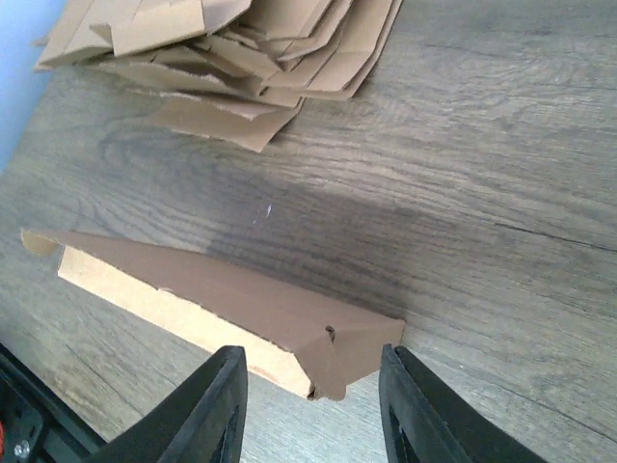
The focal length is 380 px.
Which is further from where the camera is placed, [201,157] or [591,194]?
[201,157]

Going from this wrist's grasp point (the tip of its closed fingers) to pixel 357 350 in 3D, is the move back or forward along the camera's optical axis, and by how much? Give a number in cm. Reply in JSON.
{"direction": "forward", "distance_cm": 10.0}

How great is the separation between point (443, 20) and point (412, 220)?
0.184 m

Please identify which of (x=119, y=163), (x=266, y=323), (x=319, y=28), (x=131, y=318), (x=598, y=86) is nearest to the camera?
(x=266, y=323)

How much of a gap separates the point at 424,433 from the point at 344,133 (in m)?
0.300

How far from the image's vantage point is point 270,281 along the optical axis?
0.298m

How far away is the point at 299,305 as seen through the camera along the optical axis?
8.76 inches

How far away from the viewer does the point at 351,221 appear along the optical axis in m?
0.312

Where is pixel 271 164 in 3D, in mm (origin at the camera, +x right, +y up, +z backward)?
(-34, 65, -363)

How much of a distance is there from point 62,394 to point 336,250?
0.340 meters

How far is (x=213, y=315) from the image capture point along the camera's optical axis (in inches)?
6.45

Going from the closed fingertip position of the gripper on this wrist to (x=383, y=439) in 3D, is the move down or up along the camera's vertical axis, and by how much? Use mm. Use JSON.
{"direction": "down", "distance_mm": 109}

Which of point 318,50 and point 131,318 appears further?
point 131,318

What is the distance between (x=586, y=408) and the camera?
0.216 metres

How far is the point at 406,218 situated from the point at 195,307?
18.3 centimetres

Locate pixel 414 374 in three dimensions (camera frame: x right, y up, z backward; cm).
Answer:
(2.2, -2.9, -7.5)

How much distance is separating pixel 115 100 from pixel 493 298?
514 mm

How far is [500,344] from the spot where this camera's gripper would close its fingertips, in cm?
19.7

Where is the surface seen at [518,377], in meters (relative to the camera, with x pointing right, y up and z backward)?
(0.133, -0.092, -0.234)

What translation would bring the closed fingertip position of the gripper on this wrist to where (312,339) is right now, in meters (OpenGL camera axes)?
(0.001, -0.009, -0.057)

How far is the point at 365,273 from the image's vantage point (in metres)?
0.294

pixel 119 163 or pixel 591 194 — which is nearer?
pixel 591 194

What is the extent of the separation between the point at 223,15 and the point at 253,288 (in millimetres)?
267

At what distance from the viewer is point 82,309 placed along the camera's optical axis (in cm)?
42.2

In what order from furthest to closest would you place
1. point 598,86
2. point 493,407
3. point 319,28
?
1. point 319,28
2. point 598,86
3. point 493,407

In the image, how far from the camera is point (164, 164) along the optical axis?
1.409 ft

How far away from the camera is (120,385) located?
0.369m
